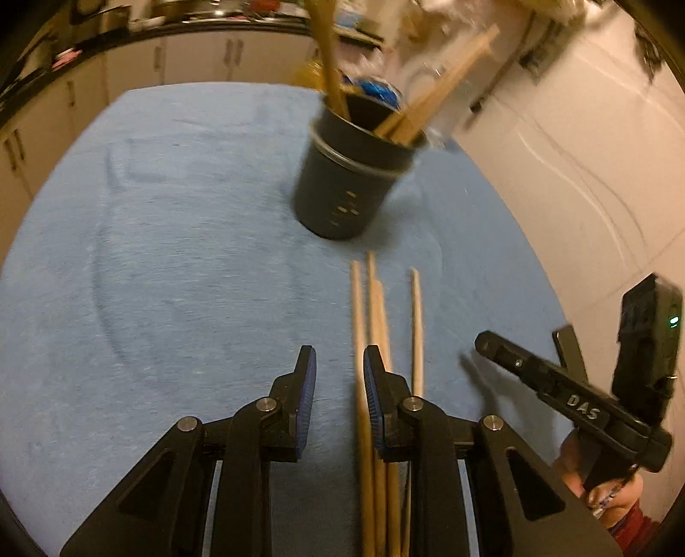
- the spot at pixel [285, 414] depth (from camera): 7.7 cm
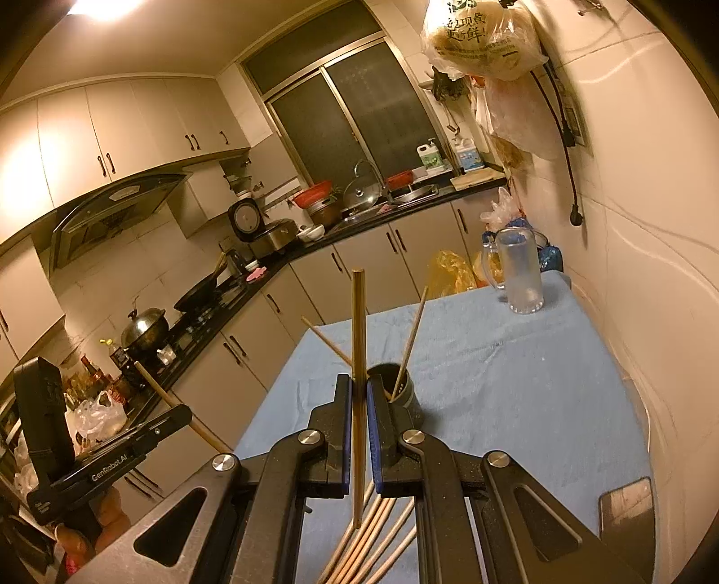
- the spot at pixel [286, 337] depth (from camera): 162.0 cm
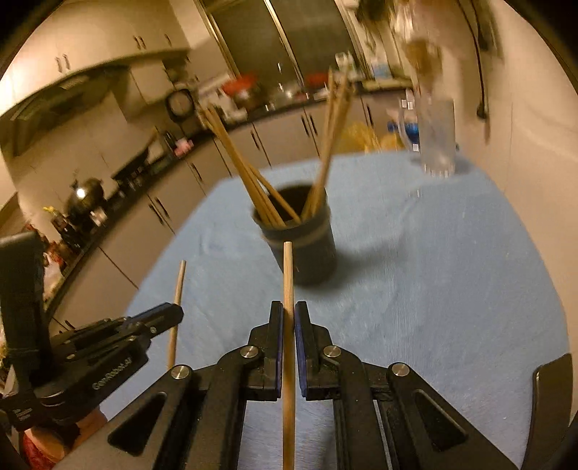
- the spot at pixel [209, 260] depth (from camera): 37.5 cm
